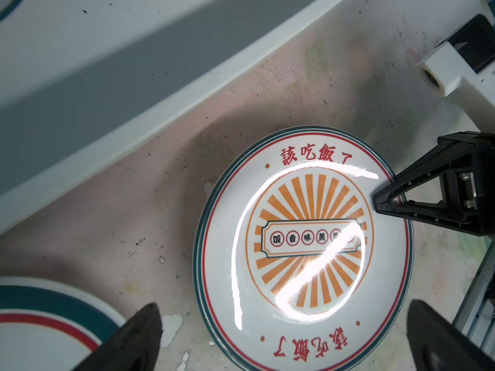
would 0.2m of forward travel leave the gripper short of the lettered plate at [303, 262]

No

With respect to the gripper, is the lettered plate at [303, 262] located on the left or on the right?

right

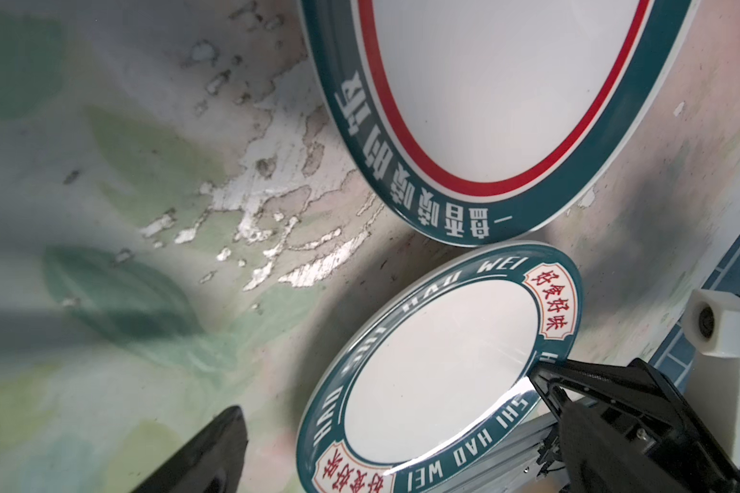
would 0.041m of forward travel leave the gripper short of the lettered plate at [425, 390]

Yes

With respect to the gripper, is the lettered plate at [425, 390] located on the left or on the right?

right

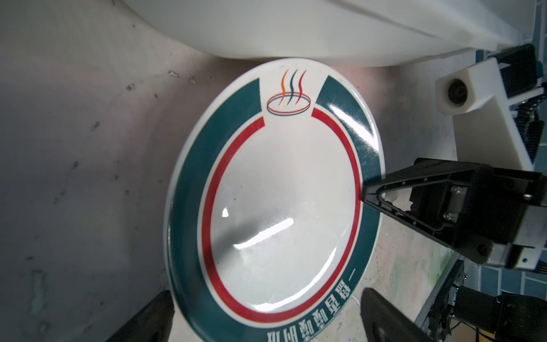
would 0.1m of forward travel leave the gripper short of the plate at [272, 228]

No

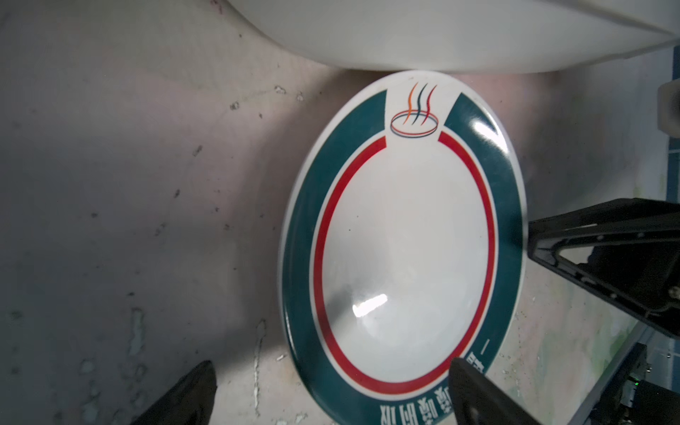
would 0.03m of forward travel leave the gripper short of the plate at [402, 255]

Yes

